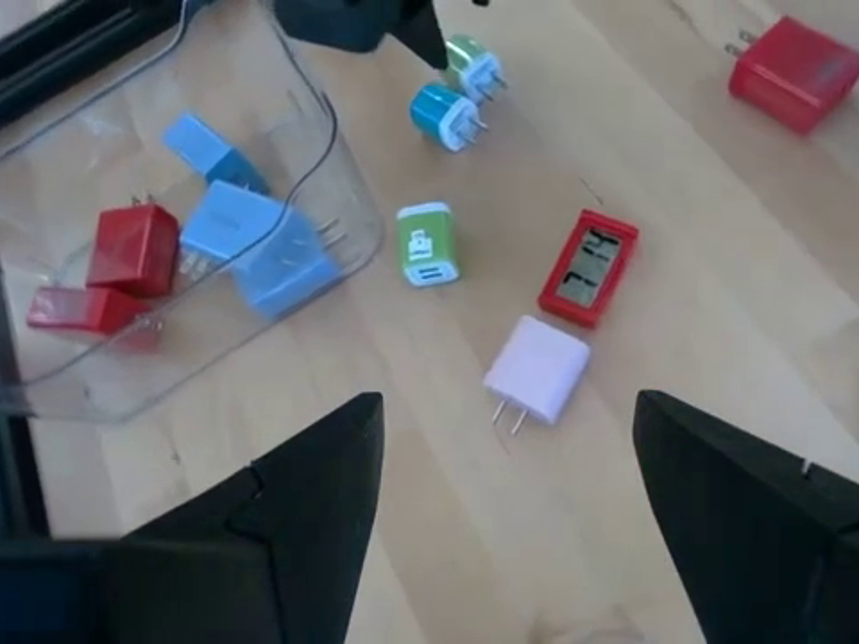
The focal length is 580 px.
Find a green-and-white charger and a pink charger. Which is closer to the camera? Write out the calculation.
Green-and-white charger: pixel (426, 242), depth ≈ 33.4 cm
Pink charger: pixel (539, 372), depth ≈ 30.1 cm
Comparison: 30.1 < 33.4
Closer to the camera: pink charger
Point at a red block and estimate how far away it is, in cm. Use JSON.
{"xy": [586, 269], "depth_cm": 32.9}
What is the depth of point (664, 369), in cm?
31.3
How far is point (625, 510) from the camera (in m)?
0.294
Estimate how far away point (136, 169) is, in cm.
44.7
